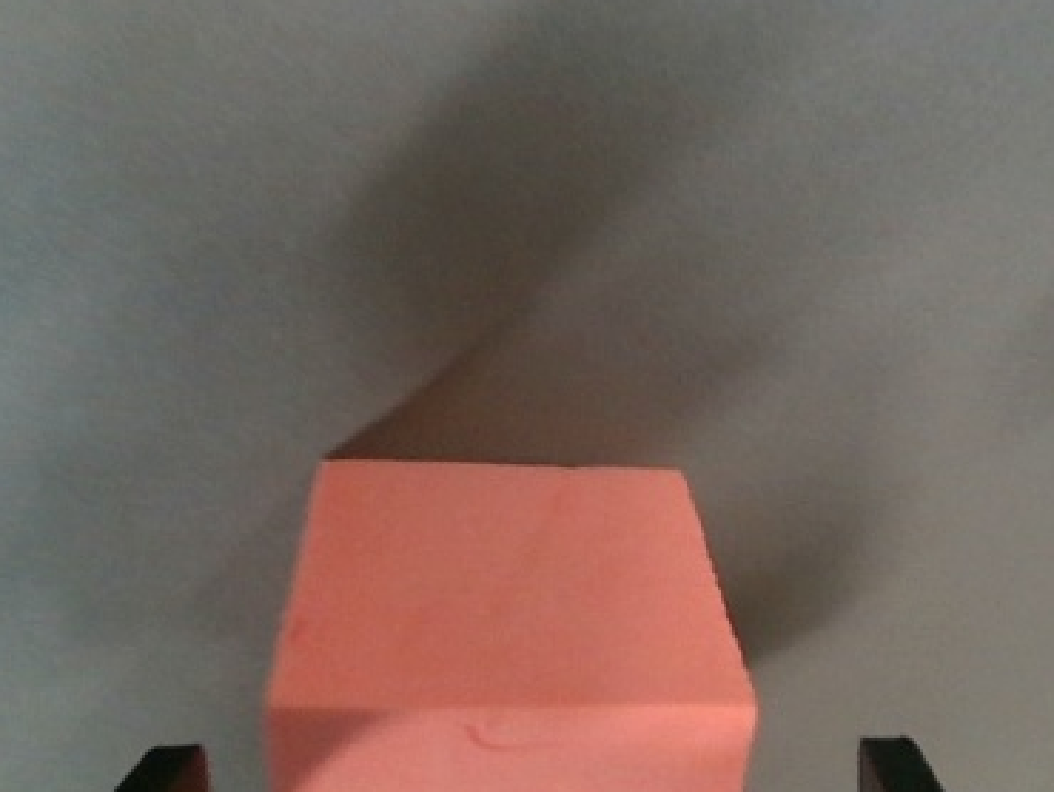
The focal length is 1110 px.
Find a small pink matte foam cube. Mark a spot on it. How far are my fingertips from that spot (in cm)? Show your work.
Where the fingertips would meet: pixel (538, 756), depth: about 16.4 cm
Small pink matte foam cube: pixel (511, 705), depth: about 13.7 cm
Forward = object depth - fingertip depth = 13.7 - 16.4 = -2.7 cm
Right of the fingertips: about -0.2 cm
Down from the fingertips: about -1.6 cm
Straight-line distance = sqrt(forward^2 + right^2 + down^2) = sqrt((-2.7)^2 + (-0.2)^2 + (-1.6)^2) = 3.1 cm
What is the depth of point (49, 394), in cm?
16.8
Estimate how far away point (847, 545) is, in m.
0.198
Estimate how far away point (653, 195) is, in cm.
16.5
